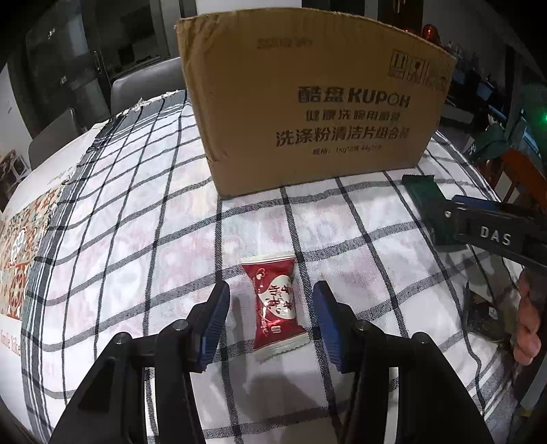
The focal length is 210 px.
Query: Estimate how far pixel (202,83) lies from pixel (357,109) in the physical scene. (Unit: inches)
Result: 4.0
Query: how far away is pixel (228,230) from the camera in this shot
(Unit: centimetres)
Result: 15.4
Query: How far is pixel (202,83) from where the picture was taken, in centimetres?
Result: 8.7
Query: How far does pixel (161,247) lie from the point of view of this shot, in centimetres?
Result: 14.8
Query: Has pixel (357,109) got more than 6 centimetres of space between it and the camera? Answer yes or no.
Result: Yes.
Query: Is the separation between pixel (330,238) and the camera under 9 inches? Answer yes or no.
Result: Yes.
